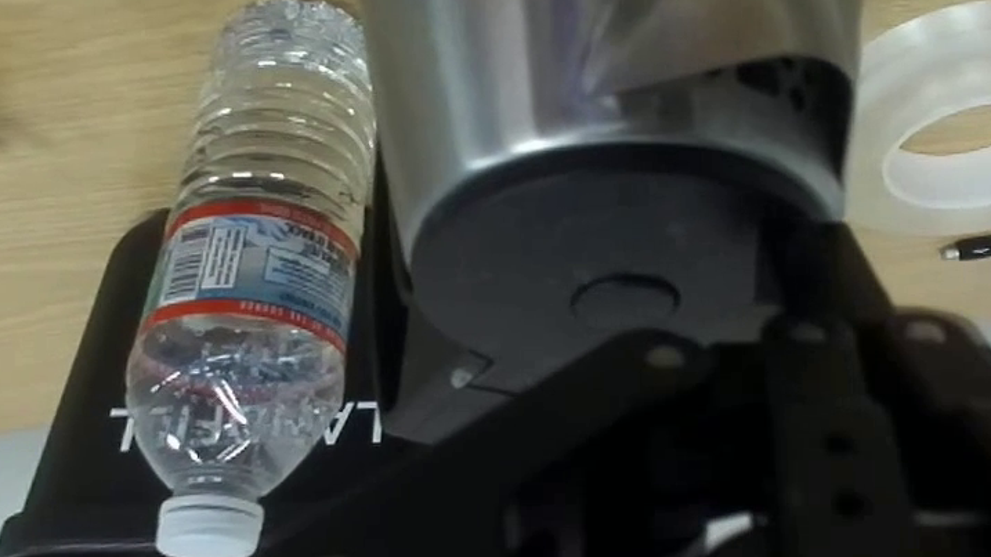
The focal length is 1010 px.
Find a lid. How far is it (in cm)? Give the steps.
Location: (210, 523)
Endpoints: (157, 525), (259, 531)
Apparent span = sqrt((259 - 157)^2 + (531 - 525)^2) = 102 px
Real span: about 2.8 cm
Depth = focal length * real span / apparent span = 1010 * 2.8 / 102 = 27.7 cm
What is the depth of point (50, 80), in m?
0.42
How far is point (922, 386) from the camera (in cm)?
11.6
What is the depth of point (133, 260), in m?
0.49
